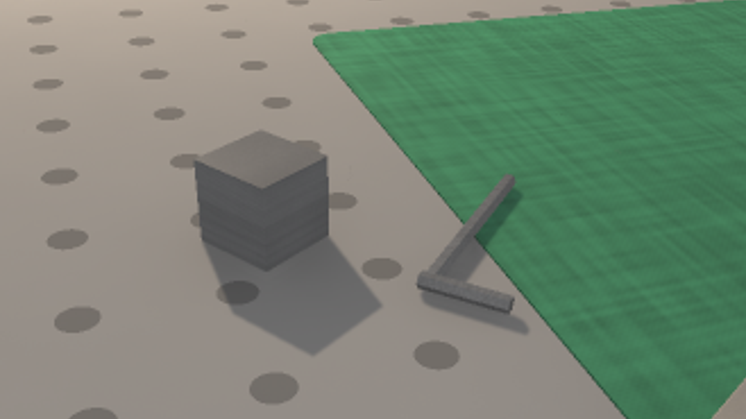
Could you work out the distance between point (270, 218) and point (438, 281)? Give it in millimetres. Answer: 54
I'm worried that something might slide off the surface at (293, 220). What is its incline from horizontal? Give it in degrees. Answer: 90
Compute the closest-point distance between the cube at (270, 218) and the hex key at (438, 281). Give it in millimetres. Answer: 39
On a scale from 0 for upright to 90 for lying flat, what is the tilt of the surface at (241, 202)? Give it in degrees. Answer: 0
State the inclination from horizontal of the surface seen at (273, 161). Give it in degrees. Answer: 0
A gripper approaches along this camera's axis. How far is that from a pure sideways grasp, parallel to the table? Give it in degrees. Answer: 29
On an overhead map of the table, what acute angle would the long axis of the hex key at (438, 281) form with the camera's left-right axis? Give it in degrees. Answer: 64
